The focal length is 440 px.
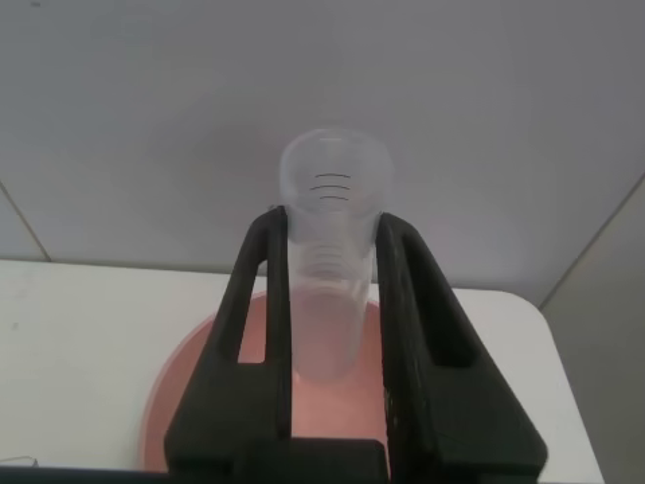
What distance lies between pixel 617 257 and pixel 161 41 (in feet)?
1.089

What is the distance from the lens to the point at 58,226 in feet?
0.999

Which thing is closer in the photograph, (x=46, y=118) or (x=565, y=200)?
(x=46, y=118)

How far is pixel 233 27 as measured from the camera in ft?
0.661

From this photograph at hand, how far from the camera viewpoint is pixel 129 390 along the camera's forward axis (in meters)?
0.268

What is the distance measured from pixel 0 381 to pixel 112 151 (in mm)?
166

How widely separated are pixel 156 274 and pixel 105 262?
4.5cm

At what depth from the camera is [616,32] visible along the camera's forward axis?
20.7 cm

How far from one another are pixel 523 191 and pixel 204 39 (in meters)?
0.205

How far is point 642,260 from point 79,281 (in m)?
0.417

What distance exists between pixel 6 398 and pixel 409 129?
29.3cm

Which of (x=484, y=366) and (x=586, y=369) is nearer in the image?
(x=484, y=366)

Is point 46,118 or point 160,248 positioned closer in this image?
point 46,118

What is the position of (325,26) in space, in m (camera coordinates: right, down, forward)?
(0.001, -0.100, 0.202)

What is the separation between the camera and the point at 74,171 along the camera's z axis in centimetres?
26.6

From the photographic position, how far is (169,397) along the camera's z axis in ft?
0.668

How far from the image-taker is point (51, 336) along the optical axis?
0.289 meters

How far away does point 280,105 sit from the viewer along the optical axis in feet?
0.761

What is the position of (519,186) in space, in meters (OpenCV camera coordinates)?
(0.120, -0.034, 0.275)

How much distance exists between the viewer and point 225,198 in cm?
28.1

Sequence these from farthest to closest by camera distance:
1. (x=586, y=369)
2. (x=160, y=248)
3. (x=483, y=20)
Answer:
(x=586, y=369) → (x=160, y=248) → (x=483, y=20)

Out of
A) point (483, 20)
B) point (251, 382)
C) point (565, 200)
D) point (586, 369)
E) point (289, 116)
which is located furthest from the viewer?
point (586, 369)

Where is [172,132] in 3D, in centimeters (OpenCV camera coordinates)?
(-8.6, -6.2, 24.4)
